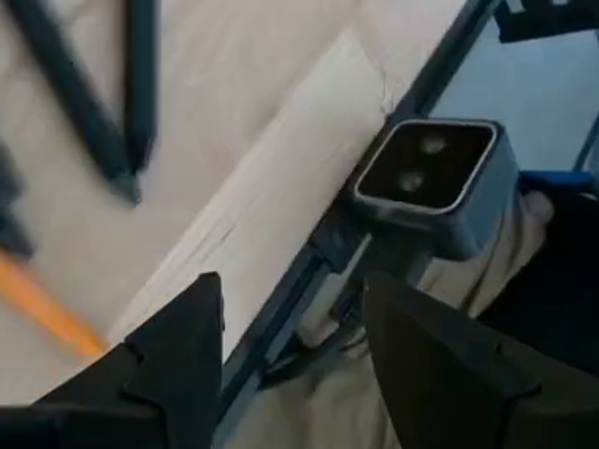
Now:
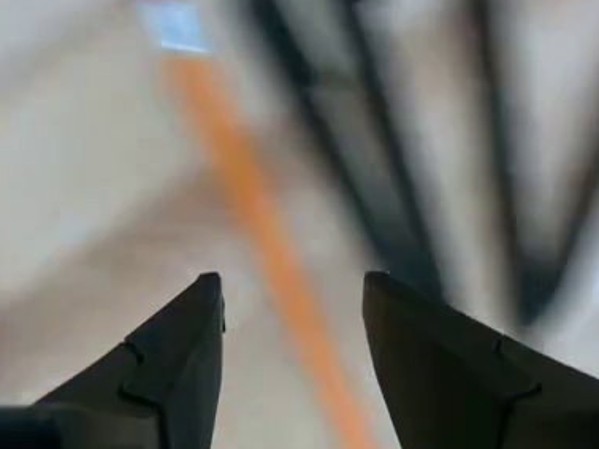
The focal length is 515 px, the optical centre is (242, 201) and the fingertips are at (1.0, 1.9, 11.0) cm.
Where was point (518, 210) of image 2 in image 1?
[65, 73]
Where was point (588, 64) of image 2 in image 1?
out of view
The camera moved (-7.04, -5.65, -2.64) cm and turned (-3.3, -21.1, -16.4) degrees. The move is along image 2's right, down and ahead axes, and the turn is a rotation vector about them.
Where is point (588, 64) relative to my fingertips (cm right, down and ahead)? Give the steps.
Same point in image 1: out of view, so can't triangulate
Depth by eye ≈ 17.0 cm
Right of the camera ≈ 11.6 cm
Down from the camera ≈ -4.6 cm
Offset = (right, down, depth) − fingertips = (11.6, -4.6, 17.0) − (1.0, 1.9, 11.0) = (10.6, -6.5, 6.0) cm
Between the fingers? no
